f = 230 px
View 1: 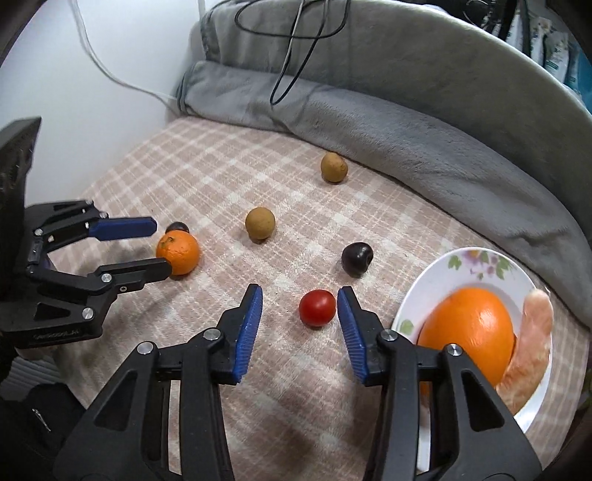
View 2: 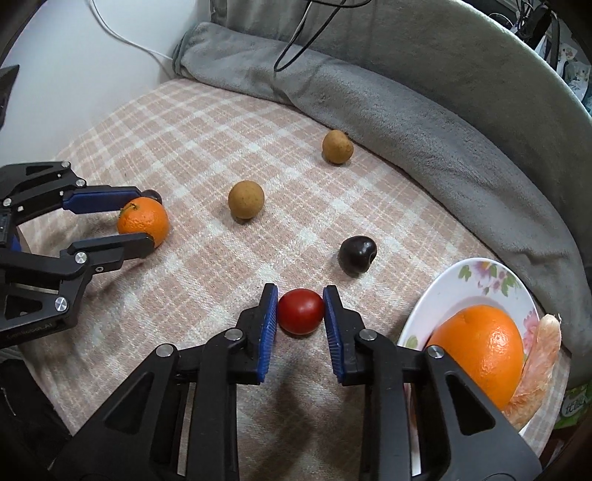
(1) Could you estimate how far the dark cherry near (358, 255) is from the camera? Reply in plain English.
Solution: The depth is 5.3 in.
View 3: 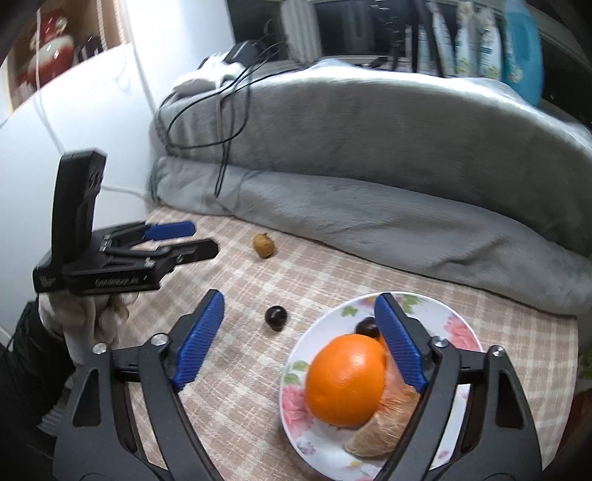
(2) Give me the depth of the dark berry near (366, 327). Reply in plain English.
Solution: About 6.8 in from the camera.
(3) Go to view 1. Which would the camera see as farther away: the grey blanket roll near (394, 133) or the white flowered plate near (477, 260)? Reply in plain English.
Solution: The grey blanket roll is the farther one.
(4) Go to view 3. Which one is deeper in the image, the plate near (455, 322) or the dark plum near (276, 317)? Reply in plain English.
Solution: Farther: the dark plum
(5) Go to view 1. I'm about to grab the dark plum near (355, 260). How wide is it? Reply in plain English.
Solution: Maybe 0.9 in.
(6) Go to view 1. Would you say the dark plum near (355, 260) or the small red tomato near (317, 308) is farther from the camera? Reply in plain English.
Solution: The dark plum, I'd say.
